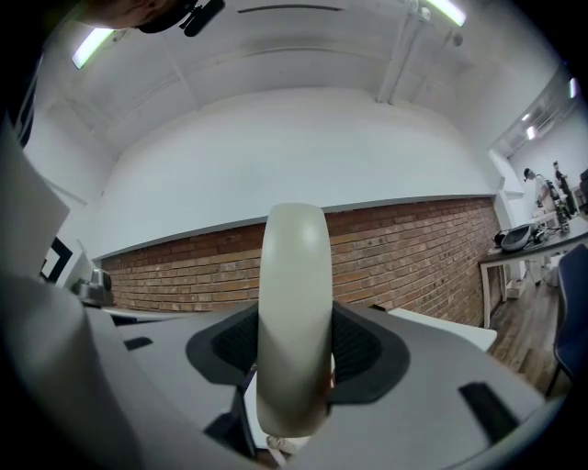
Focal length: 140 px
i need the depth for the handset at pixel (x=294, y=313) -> approx. 9.1cm
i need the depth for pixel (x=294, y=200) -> approx. 76.2cm
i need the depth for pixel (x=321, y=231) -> approx. 11.3cm
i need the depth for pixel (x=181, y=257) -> approx. 81.8cm
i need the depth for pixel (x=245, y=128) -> approx. 96.2cm
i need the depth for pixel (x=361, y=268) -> approx. 78.8cm
